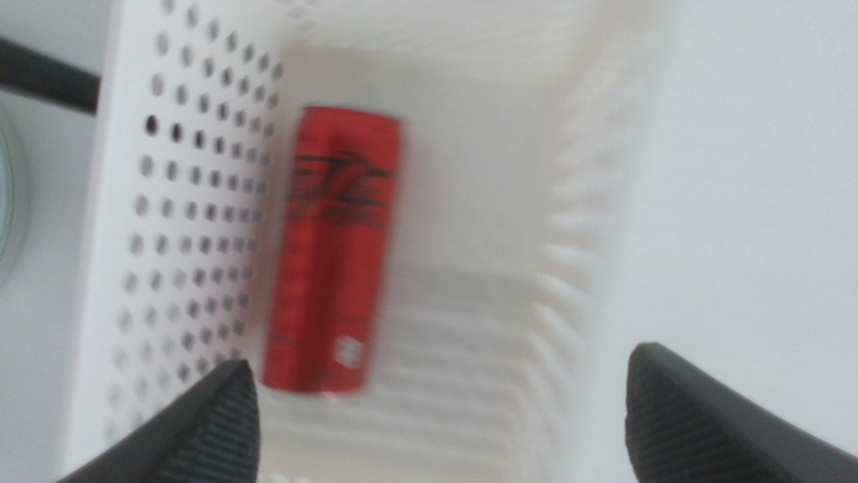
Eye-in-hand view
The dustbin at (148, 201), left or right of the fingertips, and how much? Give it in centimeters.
Lining my fingers up with the dustbin at (148, 201) takes a sideways move of 11 centimeters left.
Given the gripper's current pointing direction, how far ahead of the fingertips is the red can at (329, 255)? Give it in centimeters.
The approach depth from the fingertips to the red can at (329, 255) is about 15 centimeters.
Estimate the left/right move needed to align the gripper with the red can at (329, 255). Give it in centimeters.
The off-center distance of the red can at (329, 255) from the gripper centerline is 5 centimeters left.
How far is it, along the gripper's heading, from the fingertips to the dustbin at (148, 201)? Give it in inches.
The along-axis distance from the fingertips to the dustbin at (148, 201) works out to 5 inches.
